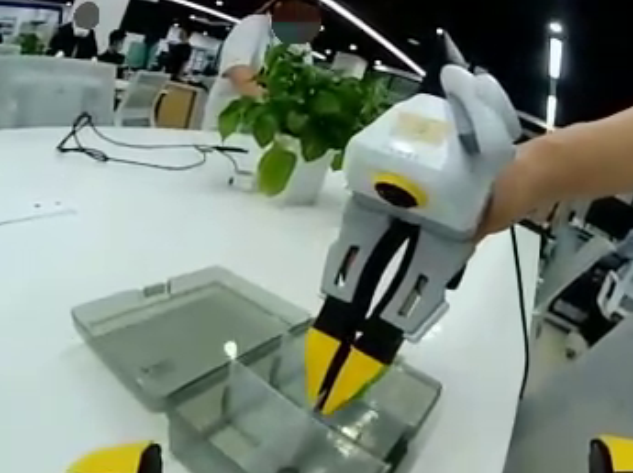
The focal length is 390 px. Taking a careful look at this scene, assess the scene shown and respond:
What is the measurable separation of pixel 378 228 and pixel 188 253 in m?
0.287

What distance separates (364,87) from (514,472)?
655mm

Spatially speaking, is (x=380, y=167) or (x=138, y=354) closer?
(x=380, y=167)

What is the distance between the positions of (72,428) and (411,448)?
23.9 cm

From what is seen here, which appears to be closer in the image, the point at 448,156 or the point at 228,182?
the point at 448,156

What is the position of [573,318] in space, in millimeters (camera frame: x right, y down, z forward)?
(2010, 612, 2507)

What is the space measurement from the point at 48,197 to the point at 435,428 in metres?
0.572

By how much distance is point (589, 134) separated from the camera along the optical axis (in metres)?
0.220

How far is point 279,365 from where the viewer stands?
0.904ft

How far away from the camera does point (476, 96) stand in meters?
0.158

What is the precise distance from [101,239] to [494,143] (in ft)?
1.383

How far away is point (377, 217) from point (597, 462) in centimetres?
17.9

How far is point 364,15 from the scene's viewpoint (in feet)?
15.983

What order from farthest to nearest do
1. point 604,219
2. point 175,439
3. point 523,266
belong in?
point 604,219, point 523,266, point 175,439

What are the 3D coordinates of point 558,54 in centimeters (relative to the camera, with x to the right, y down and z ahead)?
(280.5, -232.8, 364.0)

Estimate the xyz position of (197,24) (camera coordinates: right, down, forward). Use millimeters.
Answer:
(-1809, -3080, 4837)

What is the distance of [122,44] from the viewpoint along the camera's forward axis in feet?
10.818

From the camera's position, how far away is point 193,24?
4.825 metres

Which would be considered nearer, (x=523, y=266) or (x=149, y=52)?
(x=523, y=266)

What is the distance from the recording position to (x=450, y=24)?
169.56 inches

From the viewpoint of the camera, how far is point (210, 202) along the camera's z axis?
635mm

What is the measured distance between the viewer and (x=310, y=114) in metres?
0.675

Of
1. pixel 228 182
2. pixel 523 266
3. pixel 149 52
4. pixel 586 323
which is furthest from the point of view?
pixel 149 52
